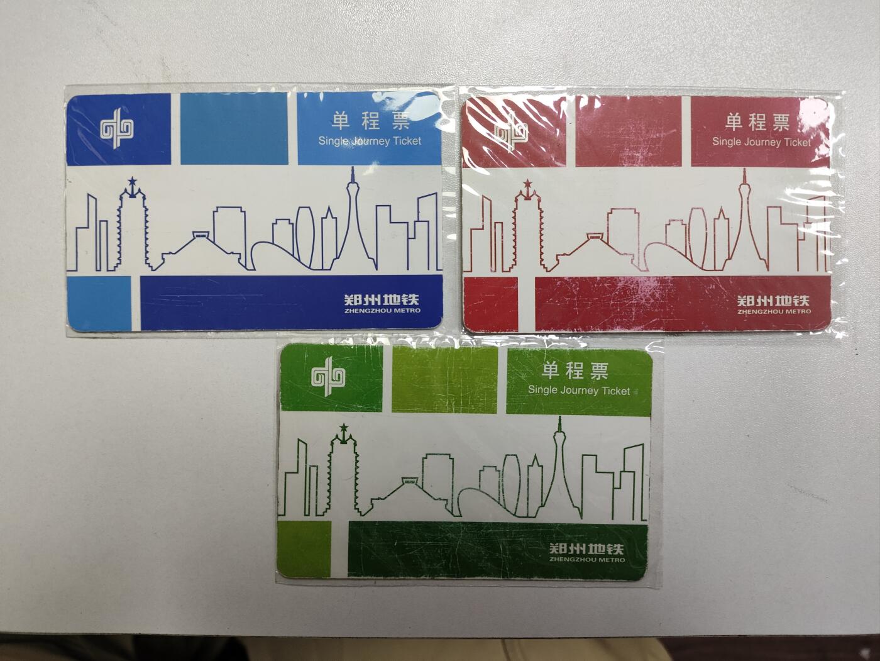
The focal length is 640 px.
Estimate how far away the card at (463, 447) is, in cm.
14.7
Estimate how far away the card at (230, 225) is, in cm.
14.6
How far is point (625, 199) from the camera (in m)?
0.146
